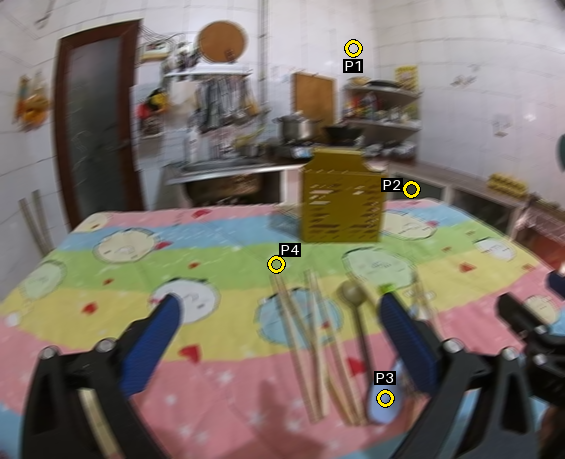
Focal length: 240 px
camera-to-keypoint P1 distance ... 1793 millimetres
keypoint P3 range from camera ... 154 millimetres
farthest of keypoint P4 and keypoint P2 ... keypoint P2
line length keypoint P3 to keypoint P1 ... 2609 millimetres
